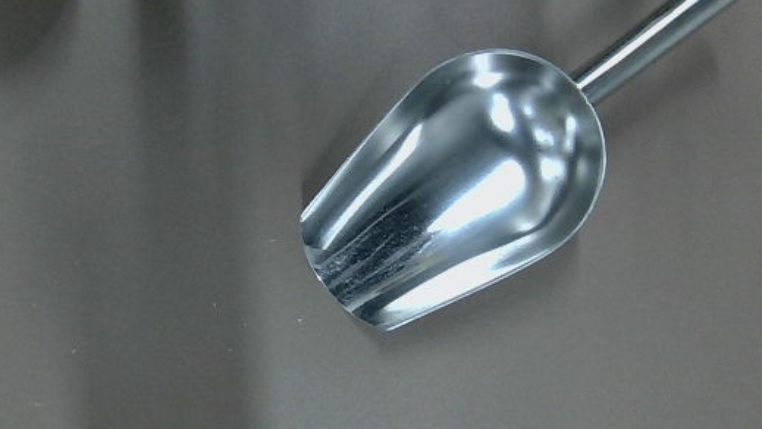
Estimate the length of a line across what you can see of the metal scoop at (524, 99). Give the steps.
True size: about 8.0 cm
Endpoints: (477, 52), (603, 177)
Size in the image = sqrt((603 - 477)^2 + (177 - 52)^2) = 177 px
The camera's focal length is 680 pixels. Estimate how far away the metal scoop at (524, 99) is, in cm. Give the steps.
Depth = focal length * true size / size in the image = 680 * 8.0 / 177 = 30.7 cm
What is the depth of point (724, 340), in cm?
34.6
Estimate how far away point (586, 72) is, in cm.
30.6
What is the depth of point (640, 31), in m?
0.30
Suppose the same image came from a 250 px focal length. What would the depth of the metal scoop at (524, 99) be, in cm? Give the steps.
Depth = focal length * true size / size in the image = 250 * 8.0 / 177 = 11.3 cm
